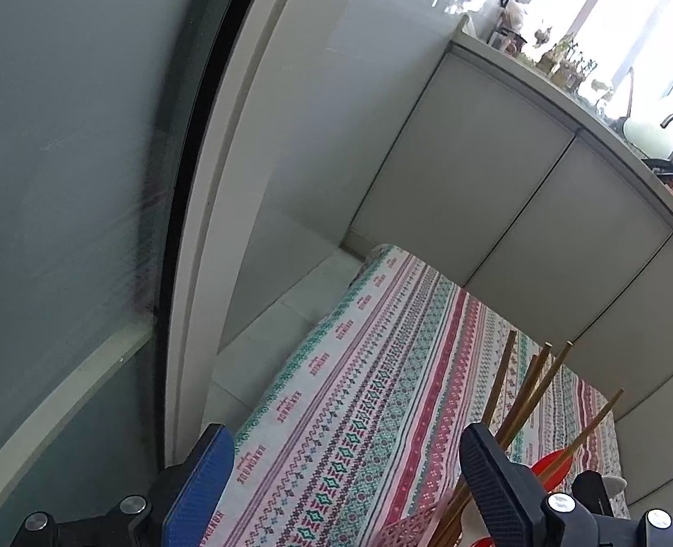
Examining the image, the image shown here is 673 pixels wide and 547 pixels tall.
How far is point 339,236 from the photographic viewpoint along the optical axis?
1.142 metres

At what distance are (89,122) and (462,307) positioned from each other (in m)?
0.609

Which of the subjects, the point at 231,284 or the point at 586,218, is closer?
the point at 231,284

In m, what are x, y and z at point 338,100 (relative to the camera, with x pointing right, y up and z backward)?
(0.002, 0.277, -0.544)

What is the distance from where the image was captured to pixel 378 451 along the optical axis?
33.1 centimetres

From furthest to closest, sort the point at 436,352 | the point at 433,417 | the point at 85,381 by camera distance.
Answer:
the point at 436,352 > the point at 433,417 > the point at 85,381

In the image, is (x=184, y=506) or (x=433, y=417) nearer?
(x=184, y=506)

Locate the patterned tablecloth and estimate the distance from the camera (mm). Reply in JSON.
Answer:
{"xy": [313, 467], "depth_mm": 293}

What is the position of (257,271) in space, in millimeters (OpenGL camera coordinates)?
(-150, 5, -692)

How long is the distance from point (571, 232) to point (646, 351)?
1.659 ft

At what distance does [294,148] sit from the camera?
52.6cm

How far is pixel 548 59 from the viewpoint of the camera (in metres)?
1.140

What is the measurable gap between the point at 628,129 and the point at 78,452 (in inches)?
62.91

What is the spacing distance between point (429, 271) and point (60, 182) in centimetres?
62.1

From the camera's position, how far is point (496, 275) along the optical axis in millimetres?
1038

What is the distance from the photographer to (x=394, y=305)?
0.536 metres

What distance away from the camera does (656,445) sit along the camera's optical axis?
743 mm

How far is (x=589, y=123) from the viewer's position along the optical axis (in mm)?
739
